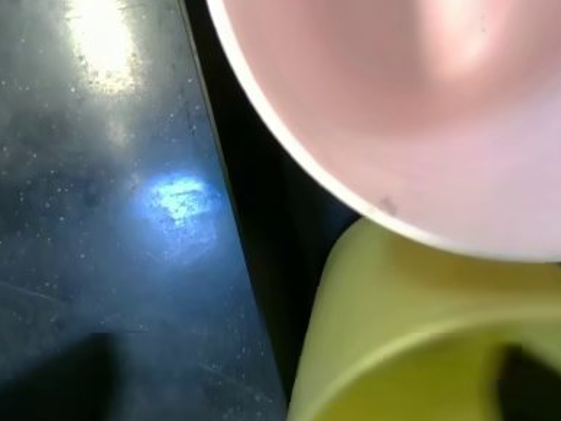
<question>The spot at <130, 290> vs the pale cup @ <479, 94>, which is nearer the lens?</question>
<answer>the pale cup @ <479, 94></answer>
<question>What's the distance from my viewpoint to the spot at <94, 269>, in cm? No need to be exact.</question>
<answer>~16 cm</answer>
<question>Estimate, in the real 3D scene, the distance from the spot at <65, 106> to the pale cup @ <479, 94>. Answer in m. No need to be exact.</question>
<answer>~0.12 m</answer>
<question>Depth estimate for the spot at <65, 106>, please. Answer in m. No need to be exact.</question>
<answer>~0.14 m</answer>
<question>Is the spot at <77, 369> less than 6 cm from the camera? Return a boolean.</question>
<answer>false</answer>
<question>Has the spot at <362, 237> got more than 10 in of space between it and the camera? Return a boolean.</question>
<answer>false</answer>
